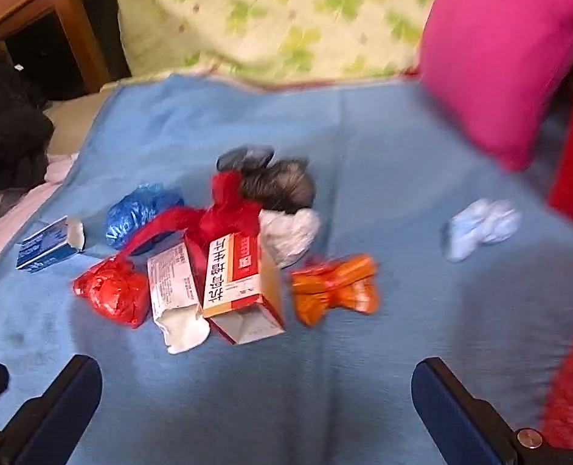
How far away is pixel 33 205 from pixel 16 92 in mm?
398

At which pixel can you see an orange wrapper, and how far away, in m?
[332,289], 0.284 m

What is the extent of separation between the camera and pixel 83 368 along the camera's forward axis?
8.9 centimetres

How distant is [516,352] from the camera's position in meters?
0.230

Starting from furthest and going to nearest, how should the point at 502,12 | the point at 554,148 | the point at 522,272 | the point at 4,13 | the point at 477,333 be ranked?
the point at 4,13 > the point at 554,148 > the point at 502,12 > the point at 522,272 > the point at 477,333

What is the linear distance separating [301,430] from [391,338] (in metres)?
0.094

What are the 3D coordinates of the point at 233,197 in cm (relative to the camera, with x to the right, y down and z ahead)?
(-5.2, -3.4, 36.8)

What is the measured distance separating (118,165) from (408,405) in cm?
59.2

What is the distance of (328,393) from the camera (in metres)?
0.237

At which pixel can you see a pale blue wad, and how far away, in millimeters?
[482,226], 300 millimeters

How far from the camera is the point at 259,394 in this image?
24.4 cm

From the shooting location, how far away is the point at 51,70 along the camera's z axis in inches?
35.46

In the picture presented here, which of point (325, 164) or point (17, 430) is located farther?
point (325, 164)

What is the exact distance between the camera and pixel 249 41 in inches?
31.33

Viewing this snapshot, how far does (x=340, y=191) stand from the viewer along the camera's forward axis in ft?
1.329

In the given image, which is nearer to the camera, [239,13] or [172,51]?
[239,13]

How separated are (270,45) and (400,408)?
801 millimetres

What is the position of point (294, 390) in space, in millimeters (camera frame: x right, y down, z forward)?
(7, 109, 242)

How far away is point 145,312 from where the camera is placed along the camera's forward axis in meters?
0.321
